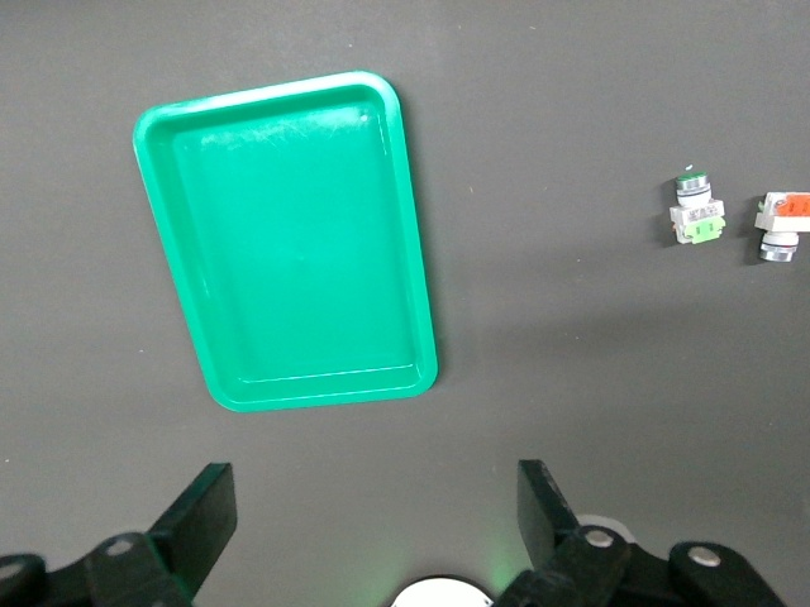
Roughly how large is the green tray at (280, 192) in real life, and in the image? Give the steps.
True size ≈ 33.3 cm
Edges: (260, 88), (313, 405)
Size in the image = √((313 − 260)² + (405 − 88)²) = 321 px
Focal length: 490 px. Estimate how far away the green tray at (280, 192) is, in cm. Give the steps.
Distance from the camera = focal length × true size ÷ size in the image = 490 × 33.3 ÷ 321 = 50.8 cm
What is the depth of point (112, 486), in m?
0.654
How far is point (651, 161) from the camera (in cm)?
46.8
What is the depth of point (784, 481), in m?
0.569
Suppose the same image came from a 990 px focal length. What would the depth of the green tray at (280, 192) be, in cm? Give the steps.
Distance from the camera = focal length × true size ÷ size in the image = 990 × 33.3 ÷ 321 = 102.7 cm
